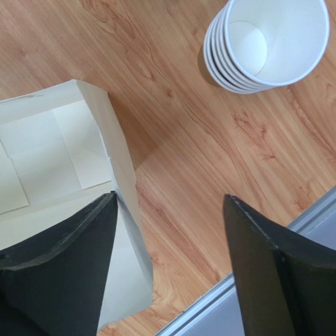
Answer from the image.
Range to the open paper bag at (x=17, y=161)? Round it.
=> 15 inches
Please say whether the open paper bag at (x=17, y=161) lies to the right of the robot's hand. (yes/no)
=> no
